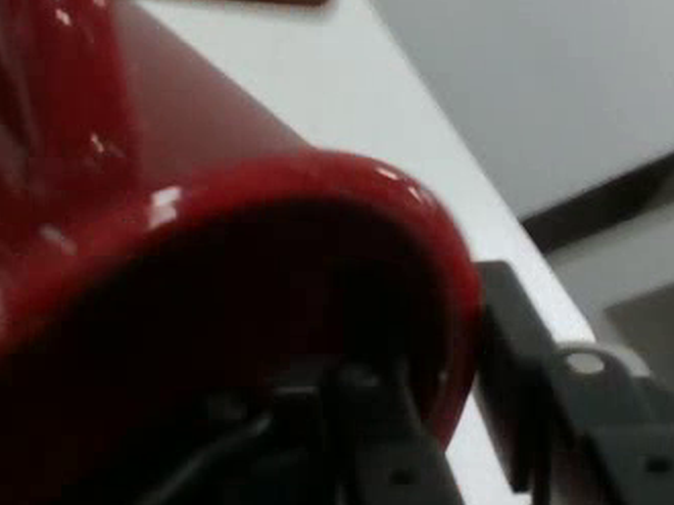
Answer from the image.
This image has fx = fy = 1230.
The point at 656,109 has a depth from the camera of 1.017 meters.
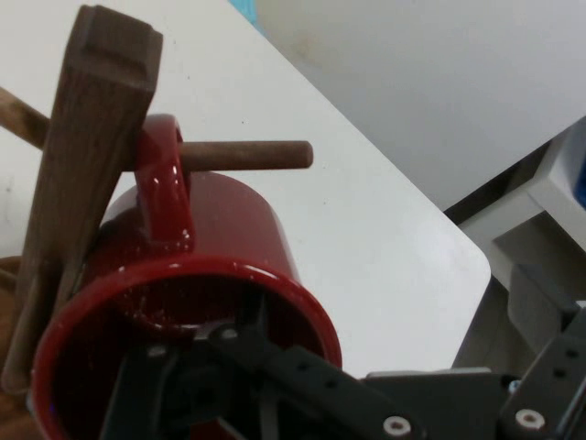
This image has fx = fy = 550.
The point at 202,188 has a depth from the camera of 0.210 meters.
